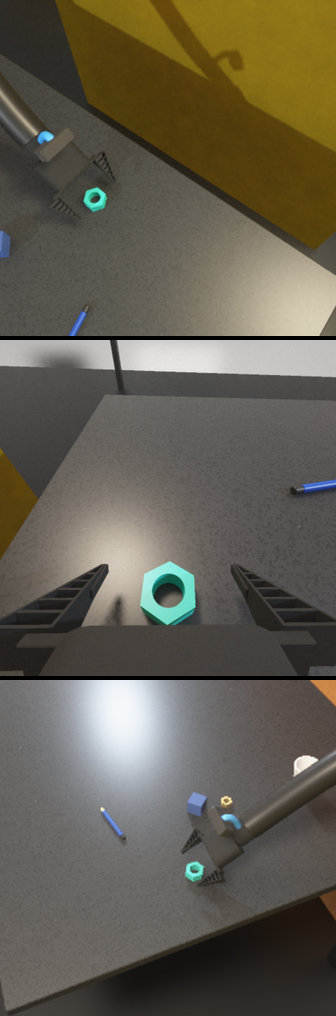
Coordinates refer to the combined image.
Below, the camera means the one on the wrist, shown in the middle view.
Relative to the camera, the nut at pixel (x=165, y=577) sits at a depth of 5.9 inches.
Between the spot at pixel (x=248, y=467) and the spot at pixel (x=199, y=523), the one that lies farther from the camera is the spot at pixel (x=248, y=467).
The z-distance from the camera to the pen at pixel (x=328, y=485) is 9.1 inches.
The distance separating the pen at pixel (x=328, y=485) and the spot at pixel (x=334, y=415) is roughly 12.1 inches.
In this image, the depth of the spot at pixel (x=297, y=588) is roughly 6.1 inches.
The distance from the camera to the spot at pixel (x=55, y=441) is 73.0 inches.
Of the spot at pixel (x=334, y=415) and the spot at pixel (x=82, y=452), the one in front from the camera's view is the spot at pixel (x=82, y=452).
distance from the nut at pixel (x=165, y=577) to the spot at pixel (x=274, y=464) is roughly 9.5 inches
